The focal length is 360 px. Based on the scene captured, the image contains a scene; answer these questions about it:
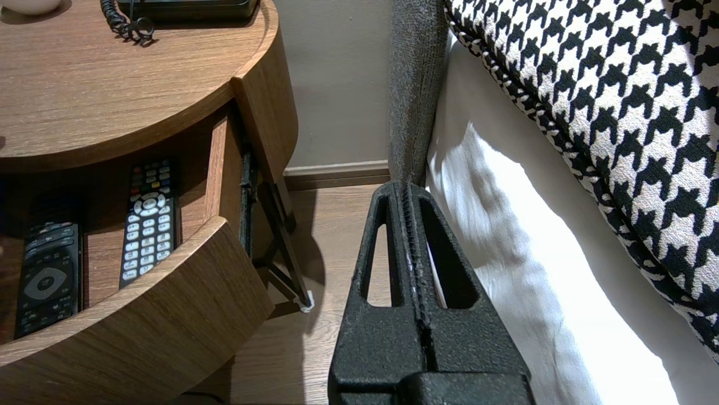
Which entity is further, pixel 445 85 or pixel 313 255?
pixel 313 255

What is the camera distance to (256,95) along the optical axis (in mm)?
377

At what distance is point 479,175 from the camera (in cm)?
35.4

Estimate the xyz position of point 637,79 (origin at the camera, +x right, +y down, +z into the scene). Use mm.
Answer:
(159, -72, 208)

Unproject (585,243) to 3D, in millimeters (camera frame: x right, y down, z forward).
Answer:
(150, 27, 243)

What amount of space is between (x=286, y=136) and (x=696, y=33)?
38.0 centimetres

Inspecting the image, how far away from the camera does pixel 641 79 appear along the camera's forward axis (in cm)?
20.7

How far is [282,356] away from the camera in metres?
0.762

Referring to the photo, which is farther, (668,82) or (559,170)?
(559,170)

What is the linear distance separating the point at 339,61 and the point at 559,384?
684 mm

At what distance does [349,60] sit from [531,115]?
541 mm

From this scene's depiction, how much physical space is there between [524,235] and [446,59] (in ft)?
0.758

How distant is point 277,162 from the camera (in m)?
0.442

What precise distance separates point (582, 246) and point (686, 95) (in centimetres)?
10.4

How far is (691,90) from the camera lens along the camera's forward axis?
7.46 inches

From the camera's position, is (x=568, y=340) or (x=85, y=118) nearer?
(x=568, y=340)

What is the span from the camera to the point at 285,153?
1.503ft

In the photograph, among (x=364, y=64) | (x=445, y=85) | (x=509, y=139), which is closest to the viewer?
(x=509, y=139)

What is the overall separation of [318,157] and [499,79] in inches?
27.22

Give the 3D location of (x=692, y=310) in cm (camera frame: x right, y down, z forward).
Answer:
(15.6, 5.0, 16.9)

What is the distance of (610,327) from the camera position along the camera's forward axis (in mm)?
217

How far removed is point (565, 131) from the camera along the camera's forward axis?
0.786 feet

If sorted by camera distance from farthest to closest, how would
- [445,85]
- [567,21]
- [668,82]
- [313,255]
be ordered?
1. [313,255]
2. [445,85]
3. [567,21]
4. [668,82]
